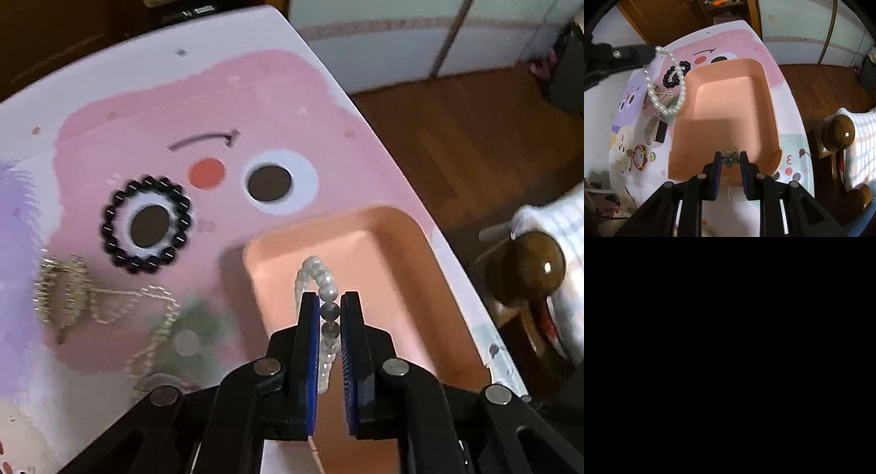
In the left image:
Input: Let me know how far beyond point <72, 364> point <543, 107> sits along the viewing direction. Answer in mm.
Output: 1148 millimetres
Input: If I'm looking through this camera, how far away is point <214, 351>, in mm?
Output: 229 millimetres
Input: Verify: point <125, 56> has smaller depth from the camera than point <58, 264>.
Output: No
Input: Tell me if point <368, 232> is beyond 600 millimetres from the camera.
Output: No
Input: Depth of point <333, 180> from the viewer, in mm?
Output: 293 millimetres
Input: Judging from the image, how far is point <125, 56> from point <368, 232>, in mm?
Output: 379 millimetres
